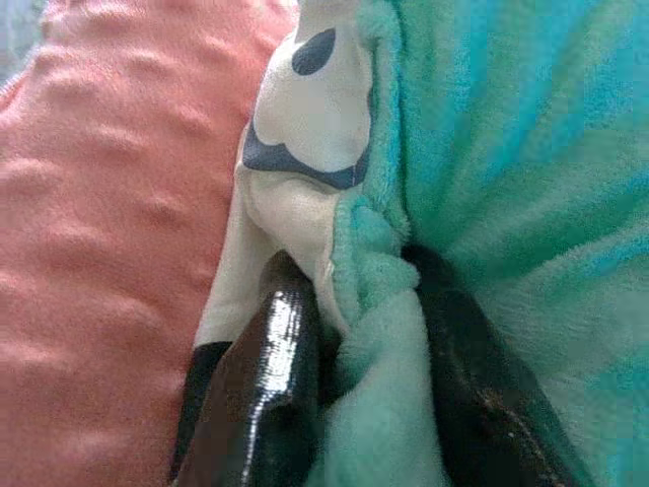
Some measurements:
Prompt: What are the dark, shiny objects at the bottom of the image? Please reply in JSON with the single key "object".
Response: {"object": "gripper fingers"}

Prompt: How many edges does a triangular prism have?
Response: Nine edges

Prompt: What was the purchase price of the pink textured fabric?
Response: The price of the fabric cannot be determined from the photo.

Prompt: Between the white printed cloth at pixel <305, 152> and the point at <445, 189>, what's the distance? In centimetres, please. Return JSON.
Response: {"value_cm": 3}

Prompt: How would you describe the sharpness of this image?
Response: Somewhat soft and grainy

